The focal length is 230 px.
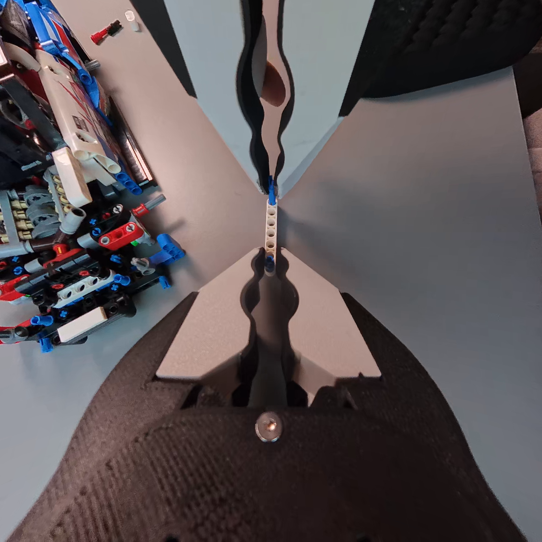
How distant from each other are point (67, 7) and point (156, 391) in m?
0.402

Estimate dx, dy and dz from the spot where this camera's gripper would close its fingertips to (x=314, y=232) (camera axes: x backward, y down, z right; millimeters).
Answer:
(-8, -13, 30)

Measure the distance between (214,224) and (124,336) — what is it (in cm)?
9.5

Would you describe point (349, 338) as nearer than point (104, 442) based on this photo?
No

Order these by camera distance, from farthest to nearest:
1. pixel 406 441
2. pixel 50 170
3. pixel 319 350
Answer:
pixel 50 170 > pixel 319 350 > pixel 406 441

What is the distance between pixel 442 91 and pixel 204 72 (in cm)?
20.9

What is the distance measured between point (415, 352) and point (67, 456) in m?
0.157

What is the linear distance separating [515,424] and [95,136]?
0.295m

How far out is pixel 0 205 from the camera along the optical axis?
13.3 cm

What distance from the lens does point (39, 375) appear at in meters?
0.142

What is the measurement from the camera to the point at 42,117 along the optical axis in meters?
0.125

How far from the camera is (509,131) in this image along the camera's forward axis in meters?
0.174

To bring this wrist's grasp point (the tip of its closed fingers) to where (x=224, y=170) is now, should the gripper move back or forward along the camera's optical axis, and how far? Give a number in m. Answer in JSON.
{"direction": "forward", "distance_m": 0.025}

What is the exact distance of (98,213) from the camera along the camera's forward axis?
14.0 cm

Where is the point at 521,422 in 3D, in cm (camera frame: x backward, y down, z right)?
(-12.4, 8.2, 13.7)

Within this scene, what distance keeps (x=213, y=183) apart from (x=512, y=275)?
8.38 inches

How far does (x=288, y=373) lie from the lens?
3.01 inches

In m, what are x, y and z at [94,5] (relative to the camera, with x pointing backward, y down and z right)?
(-0.238, -0.278, -0.185)

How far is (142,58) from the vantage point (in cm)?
21.4

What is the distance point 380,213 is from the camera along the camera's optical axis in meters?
0.162

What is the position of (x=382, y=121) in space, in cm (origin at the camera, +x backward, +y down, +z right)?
(-18.3, -12.0, 9.0)

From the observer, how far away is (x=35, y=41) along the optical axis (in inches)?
6.07

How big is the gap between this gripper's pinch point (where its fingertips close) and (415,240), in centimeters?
9.9

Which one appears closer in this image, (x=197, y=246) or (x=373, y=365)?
(x=373, y=365)

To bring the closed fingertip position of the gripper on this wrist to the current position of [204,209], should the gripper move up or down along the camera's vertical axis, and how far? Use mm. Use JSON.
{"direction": "up", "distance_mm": 31}

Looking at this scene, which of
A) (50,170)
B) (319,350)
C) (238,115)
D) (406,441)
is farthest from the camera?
(50,170)

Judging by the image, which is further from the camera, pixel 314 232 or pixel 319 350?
pixel 314 232
